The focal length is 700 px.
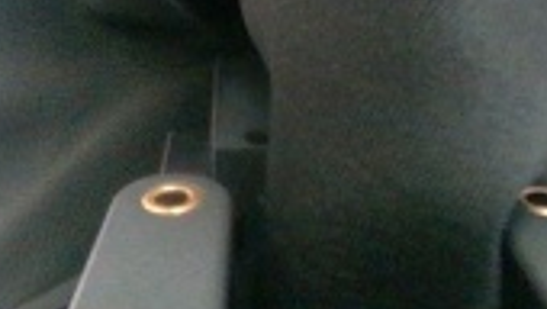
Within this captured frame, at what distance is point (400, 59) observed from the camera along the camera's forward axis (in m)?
0.071

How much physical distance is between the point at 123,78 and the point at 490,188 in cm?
7.2

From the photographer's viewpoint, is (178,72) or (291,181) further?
(178,72)

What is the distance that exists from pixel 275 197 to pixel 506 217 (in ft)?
0.084

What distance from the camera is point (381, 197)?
7.3cm

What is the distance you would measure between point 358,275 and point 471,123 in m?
0.020

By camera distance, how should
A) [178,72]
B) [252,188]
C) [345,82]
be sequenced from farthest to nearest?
[178,72]
[252,188]
[345,82]

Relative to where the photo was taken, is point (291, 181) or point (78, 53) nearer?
point (291, 181)

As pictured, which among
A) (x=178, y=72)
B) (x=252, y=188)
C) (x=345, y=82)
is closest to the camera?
(x=345, y=82)

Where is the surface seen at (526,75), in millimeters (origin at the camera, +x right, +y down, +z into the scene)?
(26, -8, 73)

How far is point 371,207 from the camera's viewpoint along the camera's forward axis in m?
0.074

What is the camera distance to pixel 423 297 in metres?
0.076

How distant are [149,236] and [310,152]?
0.064 feet

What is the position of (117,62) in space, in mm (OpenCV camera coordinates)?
(-28, -16, 124)

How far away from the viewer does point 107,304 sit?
65 mm

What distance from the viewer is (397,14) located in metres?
0.070

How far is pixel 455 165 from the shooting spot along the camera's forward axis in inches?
2.84

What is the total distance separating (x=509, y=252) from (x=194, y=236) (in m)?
0.035

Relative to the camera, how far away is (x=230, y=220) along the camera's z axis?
7.9 cm

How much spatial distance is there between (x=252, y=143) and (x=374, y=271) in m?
0.028

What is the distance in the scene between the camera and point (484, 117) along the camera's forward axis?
72mm

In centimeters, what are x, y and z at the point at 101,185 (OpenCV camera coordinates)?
(-3.0, 0.5, 12.1)
